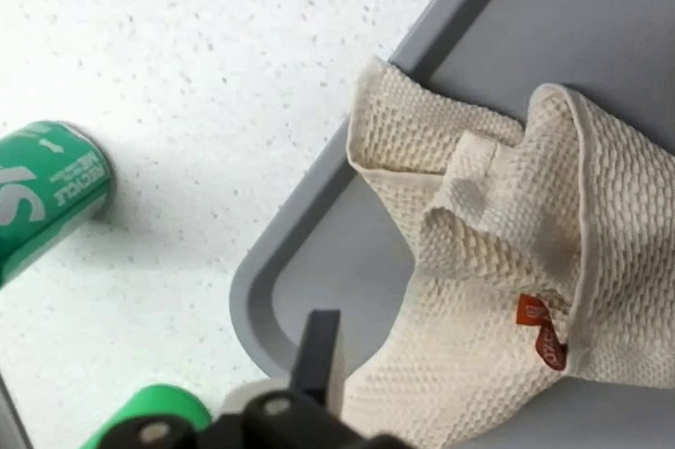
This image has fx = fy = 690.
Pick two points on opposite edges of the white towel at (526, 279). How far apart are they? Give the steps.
Real size ~ 15.6 cm
Opposite edges: (508, 418), (554, 83)
Apparent size = sqrt((554 - 508)**2 + (418 - 83)**2) = 338 px
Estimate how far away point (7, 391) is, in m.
0.486
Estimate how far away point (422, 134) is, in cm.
32.0
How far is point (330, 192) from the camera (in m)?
0.353
